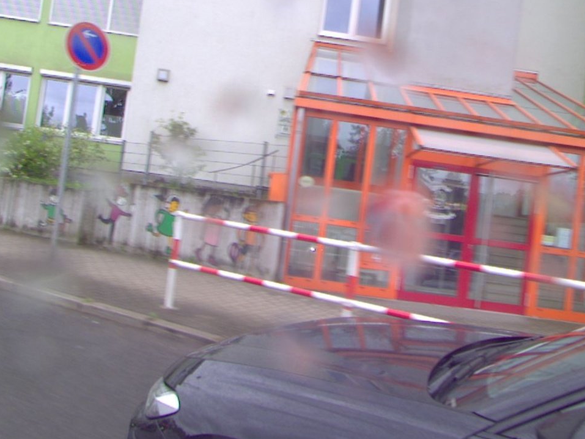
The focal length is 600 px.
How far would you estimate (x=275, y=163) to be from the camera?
15.9 m

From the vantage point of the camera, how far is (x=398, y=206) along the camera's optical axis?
950 centimetres

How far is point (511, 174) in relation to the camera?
946cm

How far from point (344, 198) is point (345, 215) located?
201cm

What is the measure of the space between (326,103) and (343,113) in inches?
12.3

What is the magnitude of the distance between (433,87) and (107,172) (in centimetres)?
1108

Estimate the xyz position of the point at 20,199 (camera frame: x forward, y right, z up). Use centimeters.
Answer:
(1180, -508, 37)

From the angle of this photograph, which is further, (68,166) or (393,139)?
(68,166)

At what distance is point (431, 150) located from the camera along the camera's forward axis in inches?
336

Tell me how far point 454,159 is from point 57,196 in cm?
707

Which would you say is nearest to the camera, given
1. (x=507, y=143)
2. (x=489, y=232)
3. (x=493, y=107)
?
(x=507, y=143)

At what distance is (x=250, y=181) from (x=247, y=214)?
254 inches

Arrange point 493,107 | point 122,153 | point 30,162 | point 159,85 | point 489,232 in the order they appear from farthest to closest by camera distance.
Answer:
point 122,153 > point 159,85 > point 30,162 > point 489,232 > point 493,107

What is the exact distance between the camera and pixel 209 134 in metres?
16.0

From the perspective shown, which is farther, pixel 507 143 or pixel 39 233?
pixel 39 233

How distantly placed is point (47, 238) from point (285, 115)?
692 centimetres

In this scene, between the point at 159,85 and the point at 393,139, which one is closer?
the point at 393,139

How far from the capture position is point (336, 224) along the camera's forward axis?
377 inches

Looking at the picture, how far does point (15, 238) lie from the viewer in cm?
1105

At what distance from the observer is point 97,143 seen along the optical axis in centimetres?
1873

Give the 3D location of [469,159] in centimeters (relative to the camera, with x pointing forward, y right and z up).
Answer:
(946, 286, 93)

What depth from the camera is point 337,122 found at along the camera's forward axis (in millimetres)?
9548

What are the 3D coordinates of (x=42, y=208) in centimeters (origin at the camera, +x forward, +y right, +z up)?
(1146, -454, 21)
